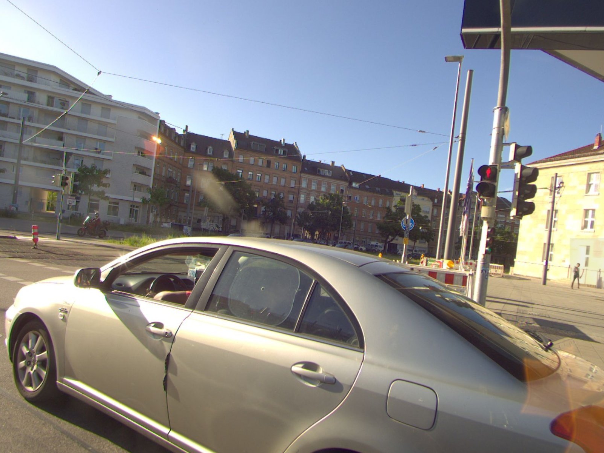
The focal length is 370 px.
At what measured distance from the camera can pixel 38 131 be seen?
56.0 metres

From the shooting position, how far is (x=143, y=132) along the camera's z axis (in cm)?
6101

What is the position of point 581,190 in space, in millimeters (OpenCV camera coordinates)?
(28188, -3447, 38194)

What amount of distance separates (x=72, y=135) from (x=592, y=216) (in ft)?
223

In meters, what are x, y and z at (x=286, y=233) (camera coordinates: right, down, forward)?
(-3.05, 1.36, 70.30)

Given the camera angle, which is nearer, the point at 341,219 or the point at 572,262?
the point at 572,262

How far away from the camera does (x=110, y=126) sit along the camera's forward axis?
193ft

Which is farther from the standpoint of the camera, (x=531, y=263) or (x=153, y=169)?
(x=153, y=169)

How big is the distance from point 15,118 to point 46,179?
9127 millimetres

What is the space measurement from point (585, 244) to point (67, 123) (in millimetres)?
68539

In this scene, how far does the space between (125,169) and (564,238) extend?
60277mm

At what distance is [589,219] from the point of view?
122 ft

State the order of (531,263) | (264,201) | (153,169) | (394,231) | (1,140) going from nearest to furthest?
1. (531,263)
2. (1,140)
3. (153,169)
4. (264,201)
5. (394,231)

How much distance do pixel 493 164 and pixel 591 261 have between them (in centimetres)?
3976

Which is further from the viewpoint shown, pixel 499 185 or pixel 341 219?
pixel 341 219

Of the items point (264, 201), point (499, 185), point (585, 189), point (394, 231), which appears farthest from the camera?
point (394, 231)

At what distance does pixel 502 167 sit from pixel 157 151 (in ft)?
220

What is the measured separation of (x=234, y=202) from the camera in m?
63.1

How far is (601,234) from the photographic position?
118ft

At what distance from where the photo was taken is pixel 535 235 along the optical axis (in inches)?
1656

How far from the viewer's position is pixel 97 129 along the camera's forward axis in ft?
191

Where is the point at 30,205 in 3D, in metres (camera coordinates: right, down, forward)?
(-41.29, -3.05, 55.97)

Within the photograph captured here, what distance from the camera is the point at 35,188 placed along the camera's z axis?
55079 millimetres
